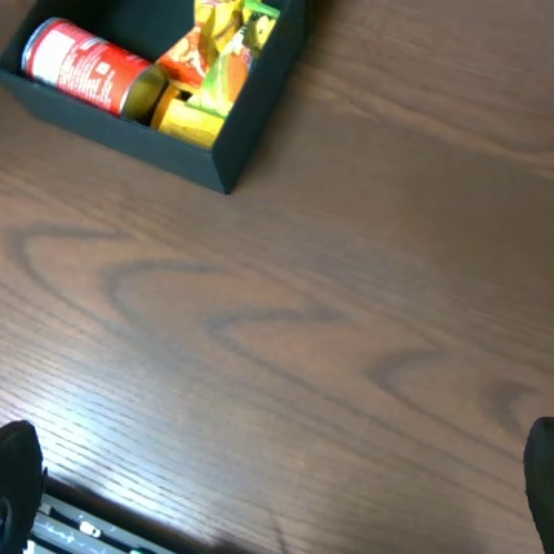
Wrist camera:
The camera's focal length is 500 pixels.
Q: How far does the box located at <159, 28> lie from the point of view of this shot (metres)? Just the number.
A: 0.478
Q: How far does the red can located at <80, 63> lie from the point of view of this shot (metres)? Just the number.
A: 0.394
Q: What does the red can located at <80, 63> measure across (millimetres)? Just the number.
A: 51
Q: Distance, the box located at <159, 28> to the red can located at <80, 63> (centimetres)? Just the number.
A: 11.7
